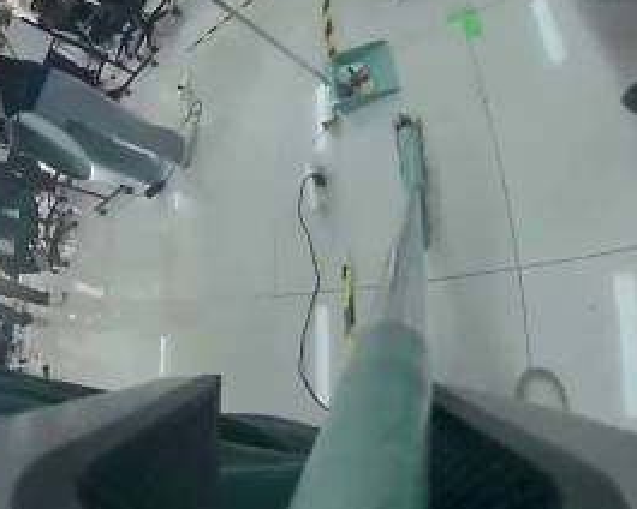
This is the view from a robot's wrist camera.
Input: What's the range from the camera to the dustpan at (361, 75)? Answer in a sentence.
Output: It's 118.6cm away.
Input: i need the depth for the surface at (277, 344)
Tell me briefly.
Output: About 125.9cm from the camera.
Input: The surface at (198, 339) and the dustpan at (361, 75): distance? Tell me briefly.
Output: 128.5cm
Input: What's the 3D distance the surface at (306, 406) to the surface at (630, 274)? Tell me briefly.
Output: Close to 96.5cm.
Input: the depth at the surface at (198, 339)? Tell me briefly.
Output: Depth: 156.3cm.
Input: What's the range from the camera to the surface at (306, 406)? Answer in a sentence.
Output: It's 113.8cm away.
